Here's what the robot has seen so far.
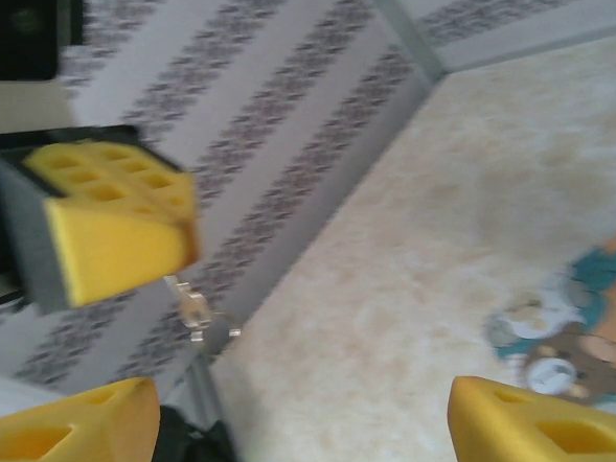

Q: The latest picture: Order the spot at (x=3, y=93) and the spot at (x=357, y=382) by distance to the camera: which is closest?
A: The spot at (x=3, y=93)
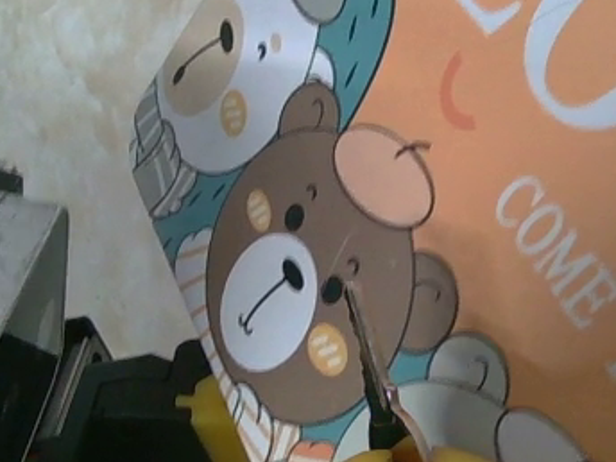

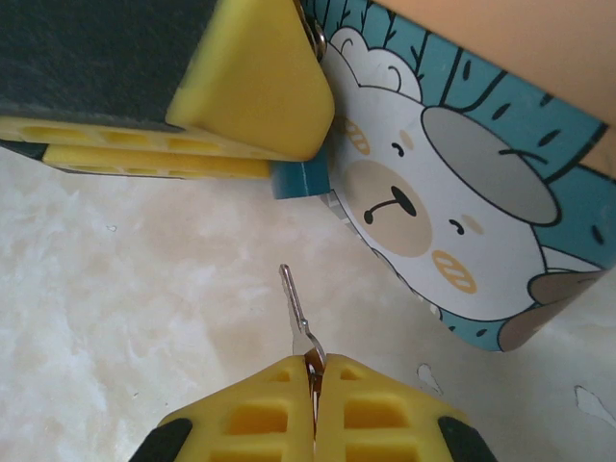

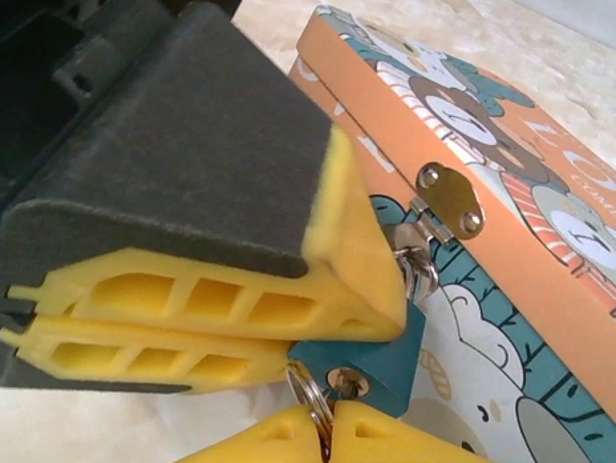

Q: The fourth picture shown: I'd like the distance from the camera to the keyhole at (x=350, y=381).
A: 9.8 centimeters
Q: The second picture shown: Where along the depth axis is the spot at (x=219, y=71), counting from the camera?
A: 14.1 centimeters
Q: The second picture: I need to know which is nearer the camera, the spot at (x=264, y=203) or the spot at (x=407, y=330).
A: The spot at (x=407, y=330)
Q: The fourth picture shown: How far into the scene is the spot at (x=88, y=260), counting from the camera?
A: 6.4 centimeters
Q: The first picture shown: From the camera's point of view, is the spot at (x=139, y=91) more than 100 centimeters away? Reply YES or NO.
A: NO
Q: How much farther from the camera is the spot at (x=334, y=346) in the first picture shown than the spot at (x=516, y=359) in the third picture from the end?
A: 43.5 centimeters
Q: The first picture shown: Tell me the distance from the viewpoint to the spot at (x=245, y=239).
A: 78.0 centimeters
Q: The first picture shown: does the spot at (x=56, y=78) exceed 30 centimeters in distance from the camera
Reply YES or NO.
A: NO
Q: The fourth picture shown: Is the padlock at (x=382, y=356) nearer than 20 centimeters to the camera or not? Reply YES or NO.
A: YES
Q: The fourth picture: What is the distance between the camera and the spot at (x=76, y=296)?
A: 7.1 centimeters
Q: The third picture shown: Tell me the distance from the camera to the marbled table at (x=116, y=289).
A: 19.2 centimeters
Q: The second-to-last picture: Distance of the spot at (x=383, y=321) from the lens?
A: 15.2 centimeters
